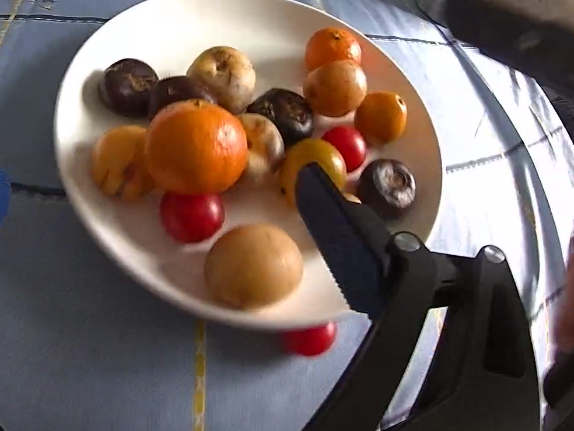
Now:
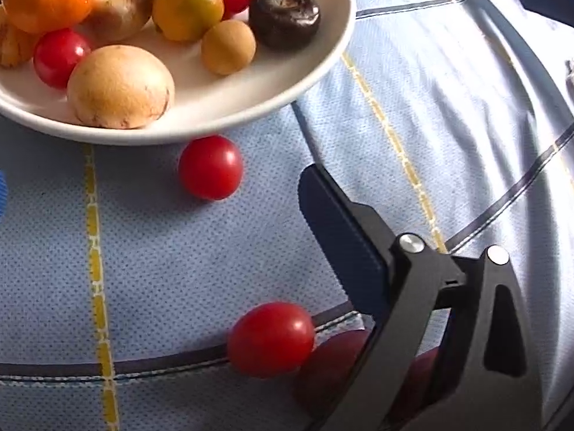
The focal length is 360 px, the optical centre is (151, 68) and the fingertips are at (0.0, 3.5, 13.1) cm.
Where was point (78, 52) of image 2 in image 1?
[214, 215]
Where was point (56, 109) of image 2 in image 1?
[180, 268]
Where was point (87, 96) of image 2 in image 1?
[235, 287]
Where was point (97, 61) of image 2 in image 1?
[250, 250]
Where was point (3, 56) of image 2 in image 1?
[123, 194]
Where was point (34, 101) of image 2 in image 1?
[150, 250]
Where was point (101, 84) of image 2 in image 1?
[254, 279]
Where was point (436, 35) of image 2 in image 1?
[484, 198]
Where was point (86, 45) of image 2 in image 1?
[218, 202]
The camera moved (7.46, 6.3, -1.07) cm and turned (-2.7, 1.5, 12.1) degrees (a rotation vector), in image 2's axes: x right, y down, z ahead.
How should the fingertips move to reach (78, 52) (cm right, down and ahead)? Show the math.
Same point in image 1: (214, 215)
Lens distortion: small
Corrected for the turn = (214, 215) rotated by (2.7, -1.5, -12.1) degrees = (230, 180)
Parallax in x = 230 - 78 = 152 px
Pixels from centre = 230 - 151 = 79 px
Depth = (focal length · move right - pixels from centre · move ahead) / parallax = (360 · 7.46 - 79 · (-1.07)) / 152 = (2685.6 - (-84.53)) / 152 = 2770.13 / 152 = 18.2 cm
Right of the camera = (x - centre x) · depth / focal length = (78 - 151) · 18.2 / 360 = -3.7 cm
Down from the camera = (y - centre y) · depth / focal length = (52 - 68) · 18.2 / 360 = -0.8 cm
Offset = (right, down, depth) - fingertips = (-3.7, -0.8, 18.2) - (0.0, 3.5, 13.1) = (-3.7, -4.3, 5.1) cm
Between the fingers? no
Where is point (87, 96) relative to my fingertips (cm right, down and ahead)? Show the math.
Same point in image 1: (235, 287)
Lens distortion: too large to triangulate
Estimated depth ≈ 14.0 cm
Right of the camera = (x - centre x) · depth / focal length = (87 - 151) · 14.0 / 360 = -2.5 cm
Down from the camera = (y - centre y) · depth / focal length = (96 - 68) · 14.0 / 360 = 1.1 cm
Offset = (right, down, depth) - fingertips = (-2.5, 1.1, 14.0) - (0.0, 3.5, 13.1) = (-2.5, -2.4, 0.9) cm
Between the fingers? no
